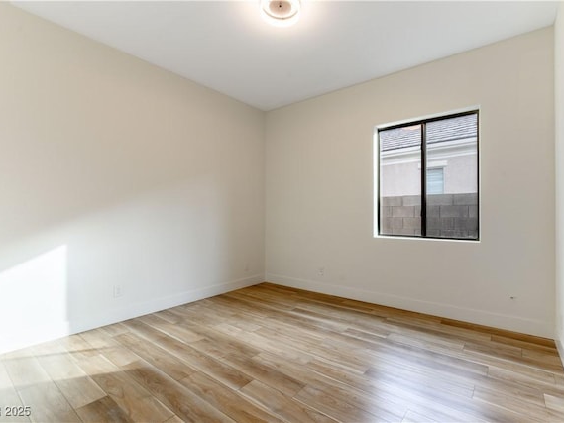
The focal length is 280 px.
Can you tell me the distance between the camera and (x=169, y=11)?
2394mm

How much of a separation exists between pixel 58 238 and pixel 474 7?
4.09m

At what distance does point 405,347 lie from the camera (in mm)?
2305

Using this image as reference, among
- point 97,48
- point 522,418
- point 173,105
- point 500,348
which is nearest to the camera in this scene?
point 522,418

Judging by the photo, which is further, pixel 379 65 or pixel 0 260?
pixel 379 65

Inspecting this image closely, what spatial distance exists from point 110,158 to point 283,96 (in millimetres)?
2411

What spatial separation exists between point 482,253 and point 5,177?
4326 millimetres

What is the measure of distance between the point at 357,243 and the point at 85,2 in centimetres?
359

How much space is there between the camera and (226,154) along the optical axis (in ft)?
13.4

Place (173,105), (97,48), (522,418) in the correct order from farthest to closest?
(173,105) > (97,48) > (522,418)

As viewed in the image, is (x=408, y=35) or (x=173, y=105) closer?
(x=408, y=35)

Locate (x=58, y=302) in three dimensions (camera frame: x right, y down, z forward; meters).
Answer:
(-2.02, 0.83, 2.59)

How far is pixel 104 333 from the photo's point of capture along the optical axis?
2686 millimetres

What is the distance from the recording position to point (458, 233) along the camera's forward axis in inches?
118

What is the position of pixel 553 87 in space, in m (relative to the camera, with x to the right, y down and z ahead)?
(2.41, -1.10, 2.39)

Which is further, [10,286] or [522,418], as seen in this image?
[10,286]

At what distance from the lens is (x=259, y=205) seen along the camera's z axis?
4598mm

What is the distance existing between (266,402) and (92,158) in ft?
8.84

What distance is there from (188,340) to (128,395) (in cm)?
78

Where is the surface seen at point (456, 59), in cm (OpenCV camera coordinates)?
(185, -161, 289)

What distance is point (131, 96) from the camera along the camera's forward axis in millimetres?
3091

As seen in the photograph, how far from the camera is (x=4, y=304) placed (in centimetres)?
232

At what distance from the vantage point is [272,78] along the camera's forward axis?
3533 mm
